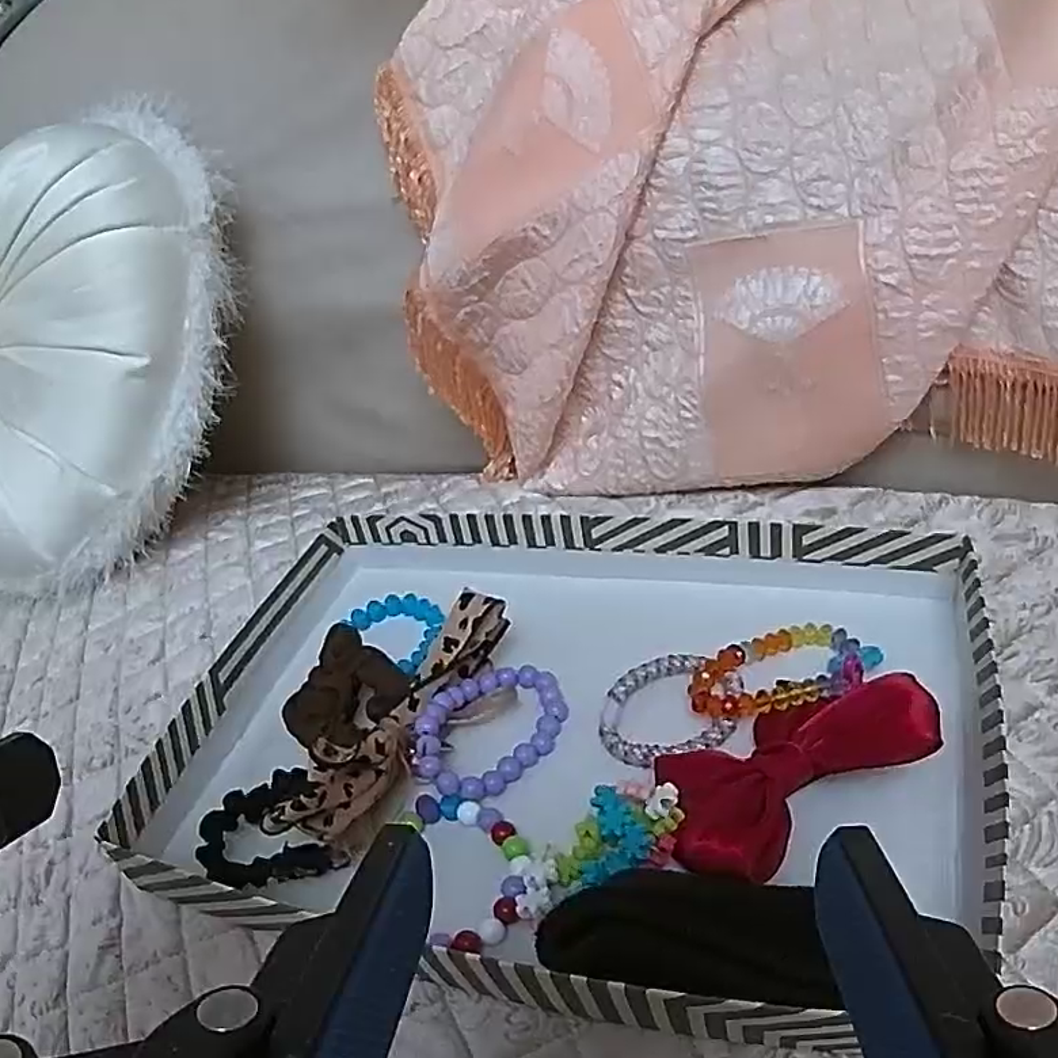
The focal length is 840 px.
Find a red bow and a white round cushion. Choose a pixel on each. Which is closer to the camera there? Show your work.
Red bow: pixel (735, 830), depth ≈ 27.4 cm
White round cushion: pixel (57, 383), depth ≈ 44.6 cm
Comparison: 27.4 < 44.6
Answer: red bow
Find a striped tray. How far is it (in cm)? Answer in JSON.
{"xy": [600, 592], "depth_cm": 41.0}
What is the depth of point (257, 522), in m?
0.548
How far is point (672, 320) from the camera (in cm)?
44.3
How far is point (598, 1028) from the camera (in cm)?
24.6
